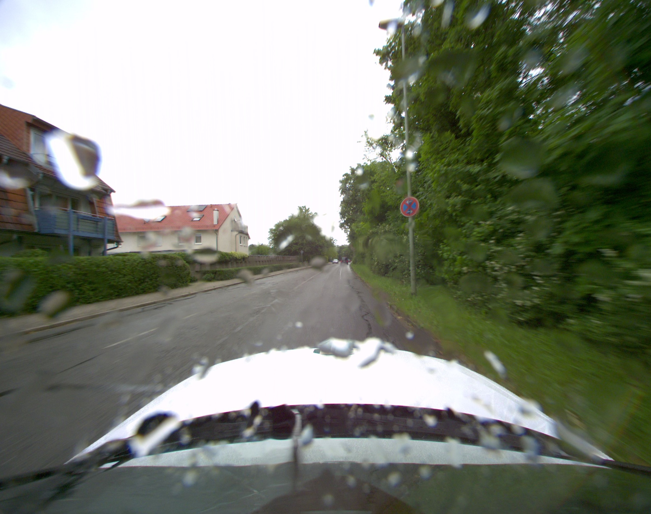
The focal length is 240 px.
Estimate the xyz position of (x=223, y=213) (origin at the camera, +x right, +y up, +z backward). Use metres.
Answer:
(-14.73, 5.73, -33.65)

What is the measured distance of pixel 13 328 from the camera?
585cm

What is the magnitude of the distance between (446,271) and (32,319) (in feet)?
38.4

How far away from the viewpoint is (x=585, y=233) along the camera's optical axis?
2.91 m

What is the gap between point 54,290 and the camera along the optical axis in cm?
839

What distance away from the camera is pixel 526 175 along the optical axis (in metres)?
3.28

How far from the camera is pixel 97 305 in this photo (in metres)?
8.97

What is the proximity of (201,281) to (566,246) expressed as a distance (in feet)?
63.5

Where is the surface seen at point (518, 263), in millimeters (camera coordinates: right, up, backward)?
(3231, -134, -4168)

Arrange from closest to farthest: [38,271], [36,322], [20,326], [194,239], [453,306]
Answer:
[453,306]
[20,326]
[36,322]
[38,271]
[194,239]

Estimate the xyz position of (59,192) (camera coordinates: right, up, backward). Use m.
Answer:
(-14.17, 3.26, -12.78)

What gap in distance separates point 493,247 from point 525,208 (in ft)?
2.47

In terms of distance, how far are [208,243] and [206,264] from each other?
13.6 metres

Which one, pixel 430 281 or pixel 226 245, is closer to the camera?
pixel 430 281

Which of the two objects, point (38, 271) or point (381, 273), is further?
point (381, 273)

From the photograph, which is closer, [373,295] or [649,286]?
[649,286]

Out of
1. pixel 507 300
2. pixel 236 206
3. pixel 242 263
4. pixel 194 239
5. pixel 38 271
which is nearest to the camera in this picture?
pixel 507 300

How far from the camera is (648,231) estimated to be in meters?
2.06

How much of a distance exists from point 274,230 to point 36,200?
47.7 meters

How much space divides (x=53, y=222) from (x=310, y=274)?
49.8 ft

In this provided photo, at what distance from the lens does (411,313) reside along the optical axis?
5766 mm

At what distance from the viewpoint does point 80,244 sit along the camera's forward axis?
13.7 m

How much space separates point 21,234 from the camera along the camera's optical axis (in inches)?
419
